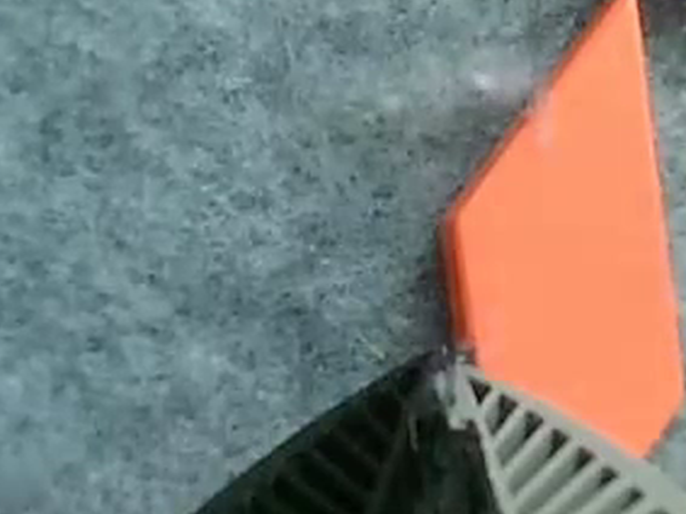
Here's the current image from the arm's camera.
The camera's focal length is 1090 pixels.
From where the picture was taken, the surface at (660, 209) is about 5in away.
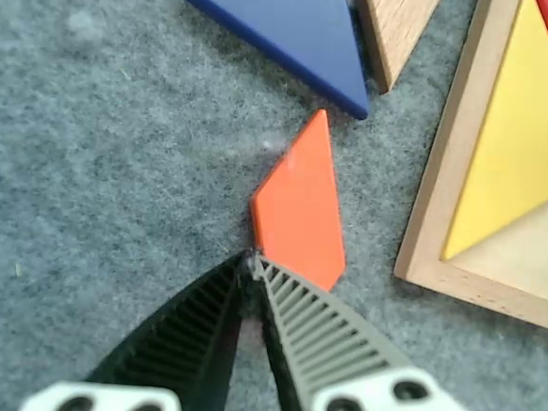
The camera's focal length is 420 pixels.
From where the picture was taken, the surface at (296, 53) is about 5in away.
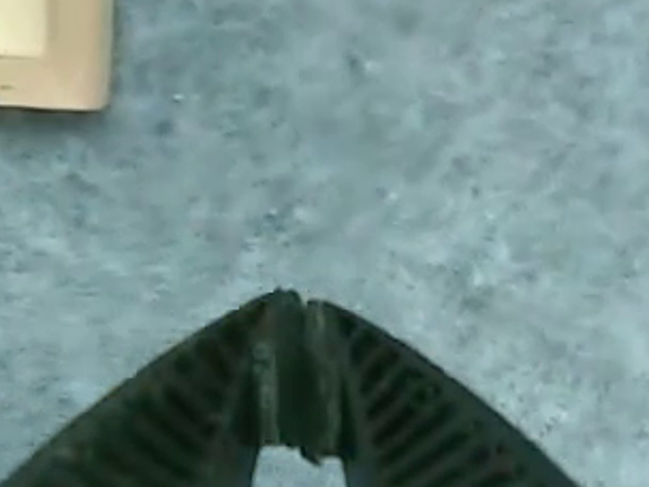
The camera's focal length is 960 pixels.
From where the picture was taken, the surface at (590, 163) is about 7in away.
